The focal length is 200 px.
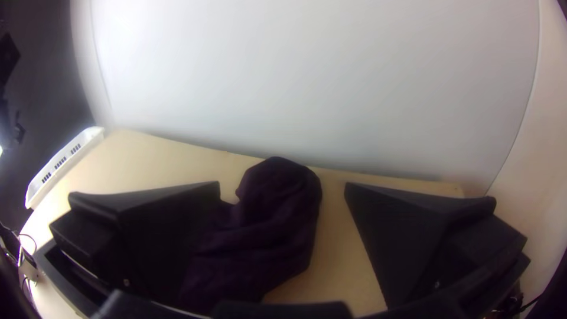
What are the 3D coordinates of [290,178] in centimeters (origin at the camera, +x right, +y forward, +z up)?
(1.1, 34.9, -7.5)

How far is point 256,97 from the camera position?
1.765 feet

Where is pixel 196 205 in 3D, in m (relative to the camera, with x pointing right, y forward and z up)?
(-0.037, 0.077, -0.030)

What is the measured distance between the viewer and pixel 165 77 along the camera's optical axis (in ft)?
1.960

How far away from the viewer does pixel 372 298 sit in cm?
20.0

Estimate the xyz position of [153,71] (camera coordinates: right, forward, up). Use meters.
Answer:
(-0.477, 0.601, 0.232)

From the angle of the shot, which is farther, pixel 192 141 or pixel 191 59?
pixel 192 141

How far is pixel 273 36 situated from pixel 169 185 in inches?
16.75

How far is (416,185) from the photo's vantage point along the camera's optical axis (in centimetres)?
37.6

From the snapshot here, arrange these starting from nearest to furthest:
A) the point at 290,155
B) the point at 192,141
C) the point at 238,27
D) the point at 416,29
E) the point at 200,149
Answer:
the point at 416,29, the point at 238,27, the point at 200,149, the point at 290,155, the point at 192,141

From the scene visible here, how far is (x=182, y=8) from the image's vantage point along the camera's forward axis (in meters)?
0.443

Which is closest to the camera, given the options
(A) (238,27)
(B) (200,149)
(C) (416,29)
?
(C) (416,29)

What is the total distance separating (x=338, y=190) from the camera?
1.281 ft

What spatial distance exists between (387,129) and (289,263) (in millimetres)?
405

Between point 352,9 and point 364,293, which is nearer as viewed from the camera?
point 364,293

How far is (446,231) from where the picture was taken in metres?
0.037

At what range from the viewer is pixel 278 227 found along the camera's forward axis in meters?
0.244

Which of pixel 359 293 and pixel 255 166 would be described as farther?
pixel 255 166

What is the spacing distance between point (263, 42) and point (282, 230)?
1.328 ft

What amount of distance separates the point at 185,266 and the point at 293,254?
0.200 metres

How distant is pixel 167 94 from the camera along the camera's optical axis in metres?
0.635

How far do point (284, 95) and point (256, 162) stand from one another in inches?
7.16

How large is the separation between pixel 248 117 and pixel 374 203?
529 millimetres
